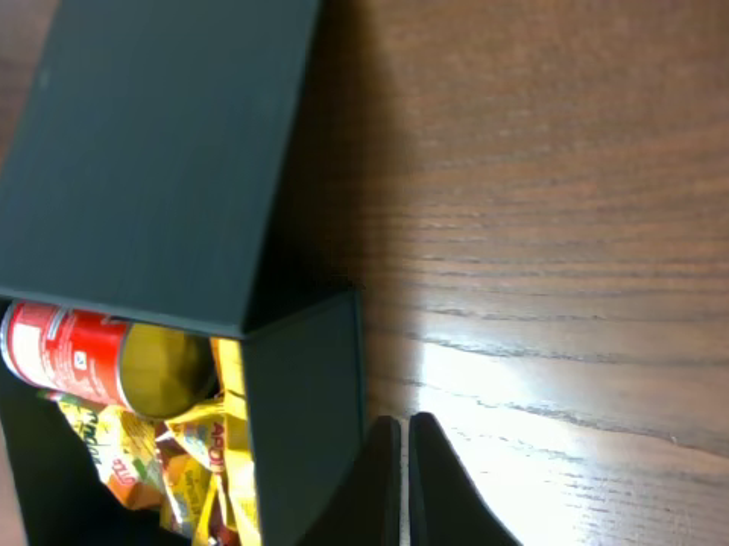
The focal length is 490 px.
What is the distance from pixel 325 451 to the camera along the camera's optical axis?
0.227 meters

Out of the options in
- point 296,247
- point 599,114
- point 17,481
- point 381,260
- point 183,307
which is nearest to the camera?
point 599,114

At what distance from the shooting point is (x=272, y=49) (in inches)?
8.07

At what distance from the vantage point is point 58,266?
243 millimetres

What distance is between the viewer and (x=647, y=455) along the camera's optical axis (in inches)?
7.56

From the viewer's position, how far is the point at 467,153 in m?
0.203

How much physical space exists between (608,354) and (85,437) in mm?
298

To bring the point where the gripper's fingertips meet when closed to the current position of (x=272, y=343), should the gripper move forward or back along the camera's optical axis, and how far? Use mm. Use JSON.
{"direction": "forward", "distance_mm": 97}

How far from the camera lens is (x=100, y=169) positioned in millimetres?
249

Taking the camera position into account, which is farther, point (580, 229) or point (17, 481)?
point (17, 481)

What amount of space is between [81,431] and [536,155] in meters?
0.304

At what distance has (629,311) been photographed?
18.4 centimetres

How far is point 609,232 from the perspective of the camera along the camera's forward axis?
0.181 metres

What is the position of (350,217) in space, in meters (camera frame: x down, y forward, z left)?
(-0.027, 0.239, 0.006)

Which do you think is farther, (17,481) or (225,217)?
(17,481)

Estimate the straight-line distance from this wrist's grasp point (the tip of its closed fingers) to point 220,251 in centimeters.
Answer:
12.3

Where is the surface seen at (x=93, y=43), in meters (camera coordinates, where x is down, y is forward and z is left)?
(-0.126, 0.279, 0.148)

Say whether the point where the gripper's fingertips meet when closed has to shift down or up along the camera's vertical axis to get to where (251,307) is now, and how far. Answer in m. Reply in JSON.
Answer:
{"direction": "up", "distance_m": 0.022}

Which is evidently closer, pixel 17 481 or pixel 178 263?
pixel 178 263

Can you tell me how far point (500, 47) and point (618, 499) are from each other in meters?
0.193

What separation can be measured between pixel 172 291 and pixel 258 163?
6.2cm

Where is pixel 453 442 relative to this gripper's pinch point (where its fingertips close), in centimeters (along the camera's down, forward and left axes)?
(4.8, 14.3, -3.7)

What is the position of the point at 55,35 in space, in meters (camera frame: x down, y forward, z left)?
(-0.139, 0.297, 0.180)

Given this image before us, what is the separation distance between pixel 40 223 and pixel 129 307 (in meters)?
0.092

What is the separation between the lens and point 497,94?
191 millimetres

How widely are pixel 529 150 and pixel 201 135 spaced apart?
0.448 ft

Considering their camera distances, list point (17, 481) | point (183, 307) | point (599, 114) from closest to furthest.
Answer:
1. point (599, 114)
2. point (183, 307)
3. point (17, 481)
